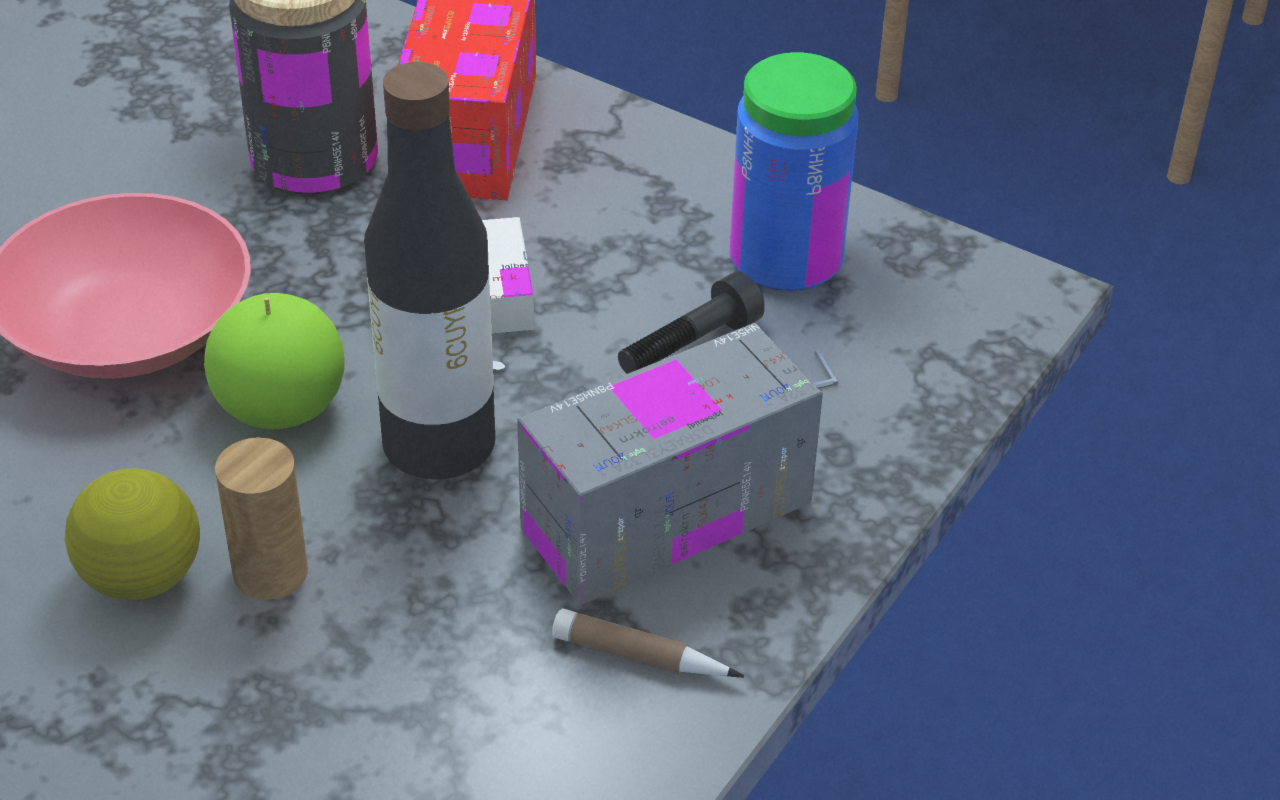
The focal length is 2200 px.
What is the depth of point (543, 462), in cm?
105.5
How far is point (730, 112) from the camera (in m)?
2.764
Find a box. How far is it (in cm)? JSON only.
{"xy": [667, 461], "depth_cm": 104.8}
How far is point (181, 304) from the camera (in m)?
1.233
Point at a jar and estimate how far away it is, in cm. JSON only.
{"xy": [793, 170], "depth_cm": 118.9}
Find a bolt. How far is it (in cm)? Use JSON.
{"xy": [723, 308], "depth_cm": 121.3}
